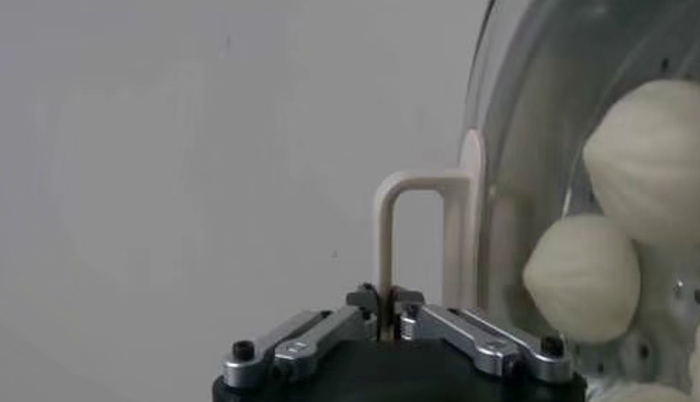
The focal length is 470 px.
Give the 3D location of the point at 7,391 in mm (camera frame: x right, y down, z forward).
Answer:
(-399, 222, 552)

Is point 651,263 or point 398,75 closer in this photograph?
point 651,263

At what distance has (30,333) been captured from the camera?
547 millimetres

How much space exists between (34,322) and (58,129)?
22.5 cm

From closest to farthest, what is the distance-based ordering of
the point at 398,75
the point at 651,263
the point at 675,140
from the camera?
the point at 675,140 → the point at 651,263 → the point at 398,75

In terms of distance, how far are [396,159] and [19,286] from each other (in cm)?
45.9

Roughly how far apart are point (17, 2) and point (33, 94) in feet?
0.34

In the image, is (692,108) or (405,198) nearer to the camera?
(692,108)

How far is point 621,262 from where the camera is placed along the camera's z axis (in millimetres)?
251

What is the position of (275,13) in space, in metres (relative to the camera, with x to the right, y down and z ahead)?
(-0.083, -0.209, 0.513)

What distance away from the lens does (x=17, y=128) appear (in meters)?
0.53

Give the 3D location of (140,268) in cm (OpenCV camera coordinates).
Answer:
(-23.9, 7.7, 53.9)

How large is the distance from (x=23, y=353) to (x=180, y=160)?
292 millimetres

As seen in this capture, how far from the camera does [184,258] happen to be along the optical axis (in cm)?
53.6

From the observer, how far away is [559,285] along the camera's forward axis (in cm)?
26.6

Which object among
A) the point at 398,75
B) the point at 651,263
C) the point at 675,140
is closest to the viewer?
the point at 675,140

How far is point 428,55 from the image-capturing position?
0.52 m

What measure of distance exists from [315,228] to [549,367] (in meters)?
0.39

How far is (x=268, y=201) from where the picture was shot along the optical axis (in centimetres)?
52.9

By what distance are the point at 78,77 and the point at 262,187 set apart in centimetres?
24.4

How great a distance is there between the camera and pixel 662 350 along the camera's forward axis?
23.8 cm

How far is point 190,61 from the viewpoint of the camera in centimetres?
52.0
